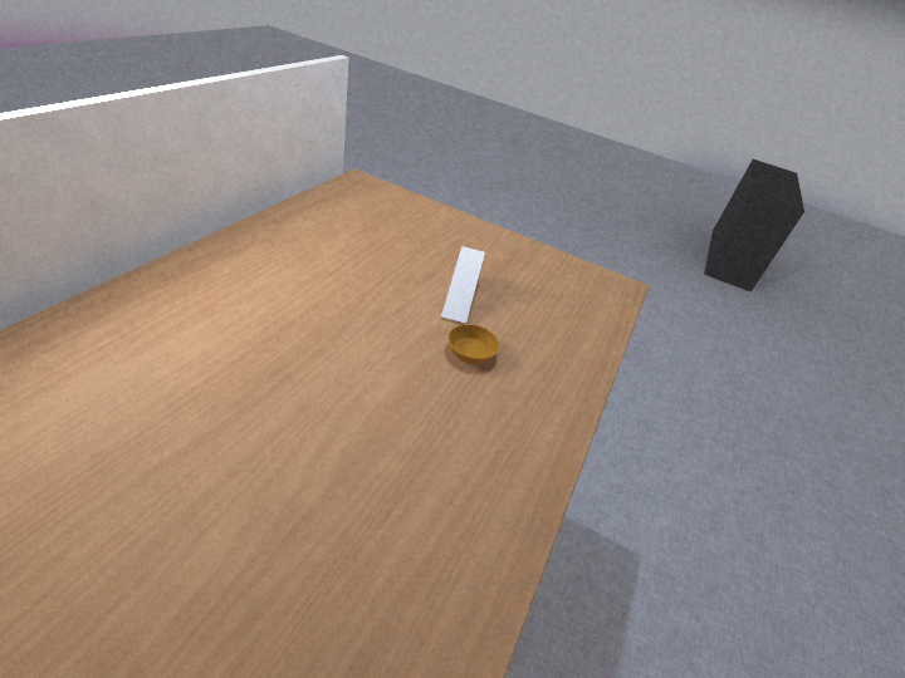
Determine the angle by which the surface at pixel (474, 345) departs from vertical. 88°.
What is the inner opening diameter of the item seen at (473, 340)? 81 millimeters.
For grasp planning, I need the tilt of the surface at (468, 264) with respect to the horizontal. 27°.
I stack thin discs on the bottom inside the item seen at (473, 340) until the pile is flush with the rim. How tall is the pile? 20 millimeters.
